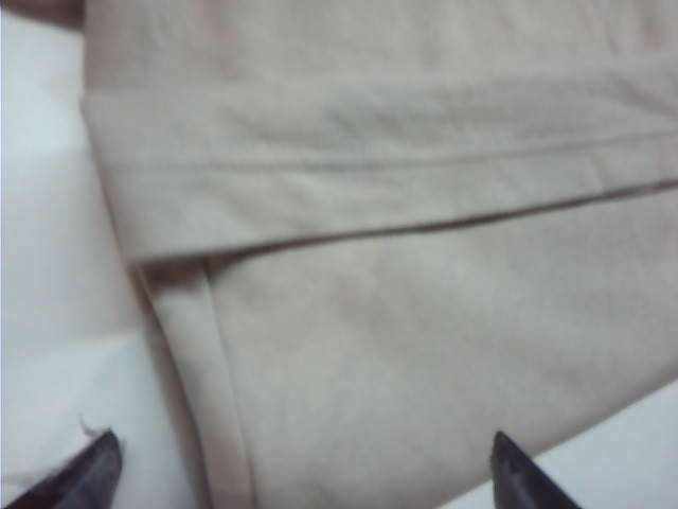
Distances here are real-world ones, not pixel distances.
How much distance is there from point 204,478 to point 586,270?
14.6cm

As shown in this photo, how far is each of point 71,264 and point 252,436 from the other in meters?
0.066

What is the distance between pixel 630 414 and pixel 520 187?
0.325 ft

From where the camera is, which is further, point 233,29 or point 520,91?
point 520,91

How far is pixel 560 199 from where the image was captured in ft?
0.594

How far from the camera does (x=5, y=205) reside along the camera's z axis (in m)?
0.120

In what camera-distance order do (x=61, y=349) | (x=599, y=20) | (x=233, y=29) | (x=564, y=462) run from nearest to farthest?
(x=61, y=349), (x=233, y=29), (x=564, y=462), (x=599, y=20)

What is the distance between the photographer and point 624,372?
0.619 feet

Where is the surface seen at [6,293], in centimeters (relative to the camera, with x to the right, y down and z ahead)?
(-8.3, 0.9, 11.8)

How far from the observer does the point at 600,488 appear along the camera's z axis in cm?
17.9

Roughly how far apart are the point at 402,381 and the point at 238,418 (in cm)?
5.2

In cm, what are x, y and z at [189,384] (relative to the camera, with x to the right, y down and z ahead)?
(-4.2, 3.4, 12.9)

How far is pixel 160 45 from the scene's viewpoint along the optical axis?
0.440ft

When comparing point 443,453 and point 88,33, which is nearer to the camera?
point 88,33

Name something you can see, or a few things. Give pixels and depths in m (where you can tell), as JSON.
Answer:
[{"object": "cloth", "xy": [424, 319], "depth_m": 0.157}, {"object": "narrow stitched band", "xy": [196, 404]}]

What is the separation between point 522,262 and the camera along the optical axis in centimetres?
16.9

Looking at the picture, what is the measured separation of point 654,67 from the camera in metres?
0.211

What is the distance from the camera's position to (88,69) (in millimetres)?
128
